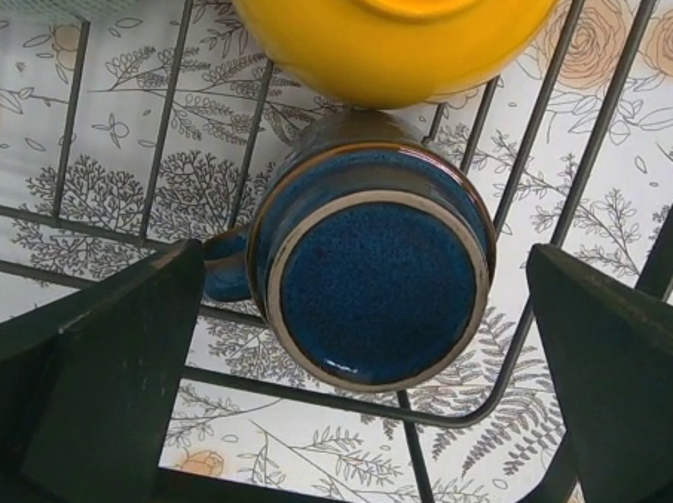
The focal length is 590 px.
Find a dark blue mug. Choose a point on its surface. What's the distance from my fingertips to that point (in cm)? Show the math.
Where the fingertips would meet: pixel (364, 255), depth: about 14.9 cm
Dark blue mug: pixel (363, 260), depth: about 13.0 cm
Ahead = object depth - fingertip depth = 13.0 - 14.9 = -1.9 cm
Right of the fingertips: about 0.0 cm
Down from the fingertips: about -0.1 cm
Total distance = sqrt(ahead^2 + right^2 + down^2) = sqrt((-1.9)^2 + 0.0^2 + (-0.1)^2) = 1.9 cm
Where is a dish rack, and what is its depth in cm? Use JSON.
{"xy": [241, 502], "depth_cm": 13.6}
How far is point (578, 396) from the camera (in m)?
0.113
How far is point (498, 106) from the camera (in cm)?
22.9
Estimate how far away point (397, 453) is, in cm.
27.2
